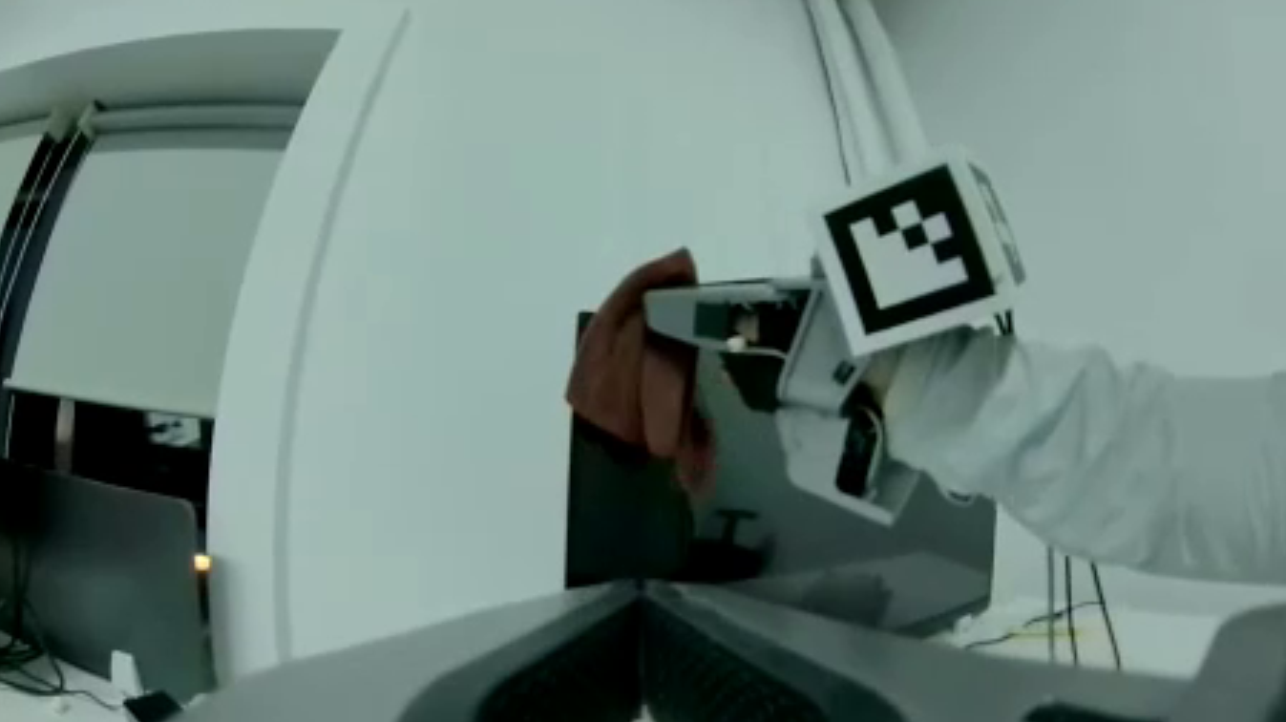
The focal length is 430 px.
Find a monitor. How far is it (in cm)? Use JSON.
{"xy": [777, 531], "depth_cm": 41.1}
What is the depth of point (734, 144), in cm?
81.5
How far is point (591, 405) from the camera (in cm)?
28.6
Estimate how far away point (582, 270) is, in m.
0.648
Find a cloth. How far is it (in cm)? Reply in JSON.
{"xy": [634, 371], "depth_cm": 27.8}
